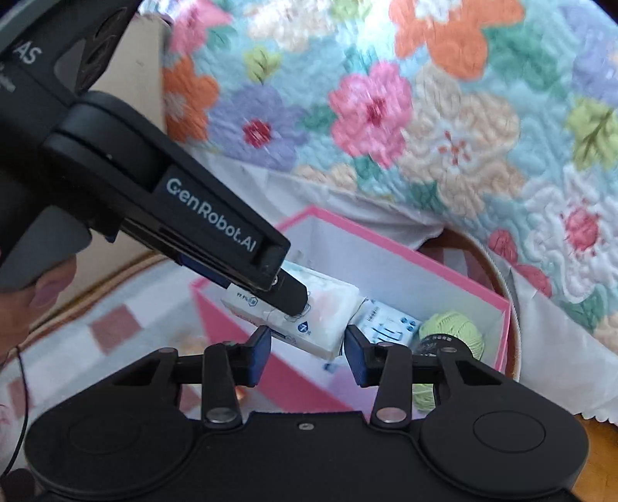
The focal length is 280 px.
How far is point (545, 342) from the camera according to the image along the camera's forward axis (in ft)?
0.791

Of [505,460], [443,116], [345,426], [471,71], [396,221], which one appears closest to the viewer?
[505,460]

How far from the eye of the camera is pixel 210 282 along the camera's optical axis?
0.279 metres

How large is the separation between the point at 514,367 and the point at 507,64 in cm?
33.2

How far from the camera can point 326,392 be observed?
0.625 ft

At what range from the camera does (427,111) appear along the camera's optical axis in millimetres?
262

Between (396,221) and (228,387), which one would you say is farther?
(396,221)

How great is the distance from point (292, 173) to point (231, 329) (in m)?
0.287

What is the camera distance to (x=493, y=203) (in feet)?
0.847

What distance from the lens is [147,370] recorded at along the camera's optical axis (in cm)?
7.6

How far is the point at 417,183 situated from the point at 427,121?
0.276ft

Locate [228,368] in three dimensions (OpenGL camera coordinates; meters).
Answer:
(-0.023, -0.030, -0.079)

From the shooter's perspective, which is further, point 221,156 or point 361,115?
point 221,156

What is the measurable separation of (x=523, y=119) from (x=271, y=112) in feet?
1.130

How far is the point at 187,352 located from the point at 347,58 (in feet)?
1.488

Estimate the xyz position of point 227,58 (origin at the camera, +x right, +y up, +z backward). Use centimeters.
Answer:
(-11.8, 31.6, -34.0)

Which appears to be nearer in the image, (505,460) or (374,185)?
(505,460)

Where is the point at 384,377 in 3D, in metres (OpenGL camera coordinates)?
(0.022, -0.031, -0.073)

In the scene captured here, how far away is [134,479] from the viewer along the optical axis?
1.33 inches

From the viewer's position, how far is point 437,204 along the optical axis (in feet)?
1.083

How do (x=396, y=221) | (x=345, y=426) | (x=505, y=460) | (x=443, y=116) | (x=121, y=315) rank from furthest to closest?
1. (x=396, y=221)
2. (x=121, y=315)
3. (x=443, y=116)
4. (x=345, y=426)
5. (x=505, y=460)

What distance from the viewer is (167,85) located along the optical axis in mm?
382

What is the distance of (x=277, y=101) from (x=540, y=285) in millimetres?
430
